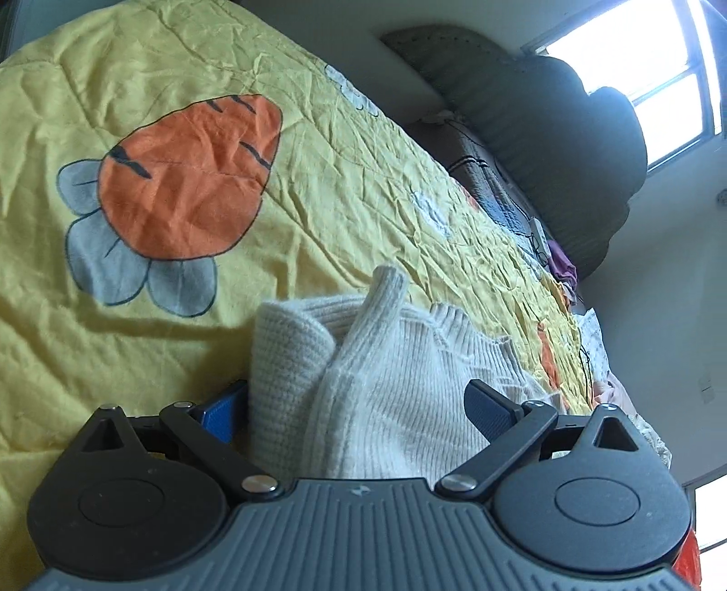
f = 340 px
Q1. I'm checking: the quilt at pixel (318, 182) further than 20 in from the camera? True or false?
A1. False.

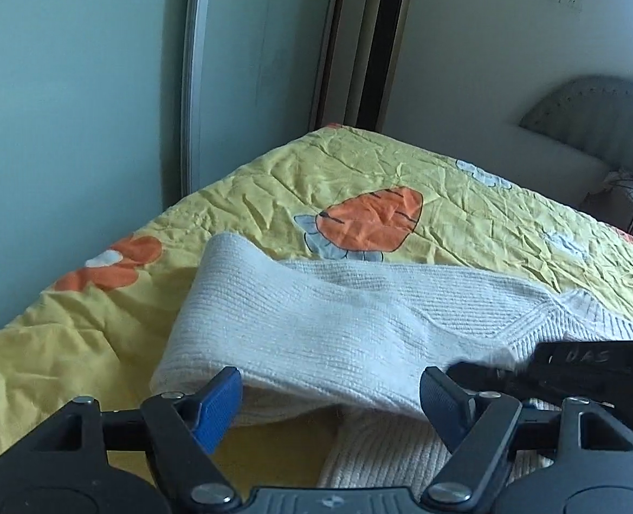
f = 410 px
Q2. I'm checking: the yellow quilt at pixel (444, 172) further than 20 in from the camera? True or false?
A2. True.

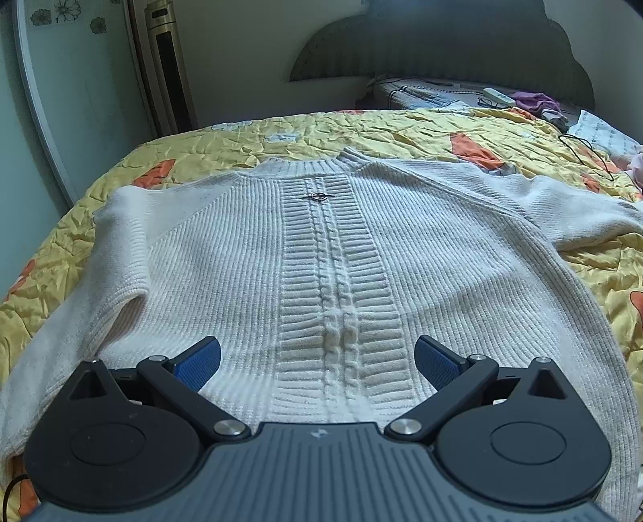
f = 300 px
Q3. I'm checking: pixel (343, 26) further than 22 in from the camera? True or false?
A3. True.

